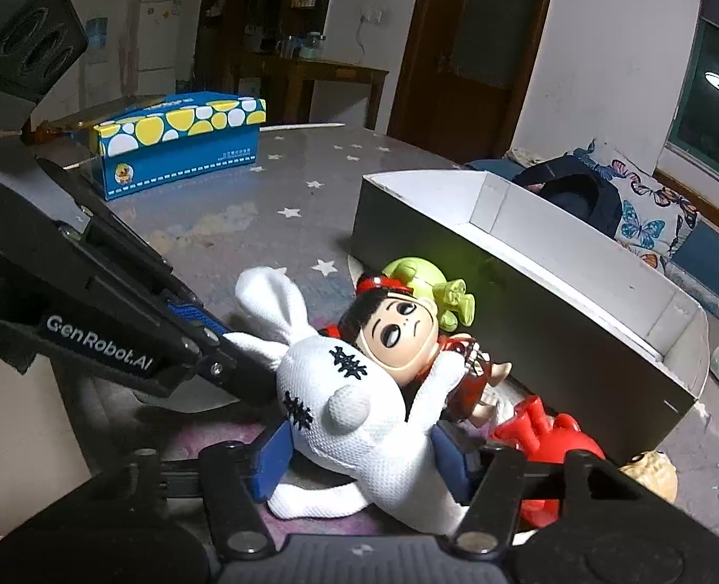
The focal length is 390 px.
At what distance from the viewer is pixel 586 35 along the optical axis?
1.45 metres

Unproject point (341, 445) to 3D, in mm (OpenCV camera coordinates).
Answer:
(-7, 56, 135)

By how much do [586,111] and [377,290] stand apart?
6.788 ft

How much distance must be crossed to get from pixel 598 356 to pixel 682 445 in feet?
0.48

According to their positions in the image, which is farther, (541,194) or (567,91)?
(567,91)

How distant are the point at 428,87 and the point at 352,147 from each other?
2098 millimetres

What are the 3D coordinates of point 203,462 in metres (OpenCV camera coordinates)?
(-0.037, 0.039, 0.081)

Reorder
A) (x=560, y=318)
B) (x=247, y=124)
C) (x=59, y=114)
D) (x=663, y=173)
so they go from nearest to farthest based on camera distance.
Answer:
1. (x=560, y=318)
2. (x=247, y=124)
3. (x=663, y=173)
4. (x=59, y=114)

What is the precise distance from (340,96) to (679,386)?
9.721 feet

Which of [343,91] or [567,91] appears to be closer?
[567,91]

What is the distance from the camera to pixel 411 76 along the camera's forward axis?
2261mm

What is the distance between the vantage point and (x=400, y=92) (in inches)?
92.74

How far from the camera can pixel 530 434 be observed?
0.15m

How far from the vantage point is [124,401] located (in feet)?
0.58

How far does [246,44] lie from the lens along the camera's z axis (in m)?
3.71

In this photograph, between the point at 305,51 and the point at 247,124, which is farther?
the point at 305,51

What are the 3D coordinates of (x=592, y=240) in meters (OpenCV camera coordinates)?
(0.234, -0.057, 0.343)

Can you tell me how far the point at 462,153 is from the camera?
241.9 centimetres

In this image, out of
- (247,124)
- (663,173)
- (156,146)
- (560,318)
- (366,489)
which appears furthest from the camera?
(663,173)

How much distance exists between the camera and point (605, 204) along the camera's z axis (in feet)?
3.73

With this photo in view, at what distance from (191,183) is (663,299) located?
53.3 centimetres

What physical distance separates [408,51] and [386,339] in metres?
2.58

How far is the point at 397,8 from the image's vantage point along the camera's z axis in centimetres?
211.1
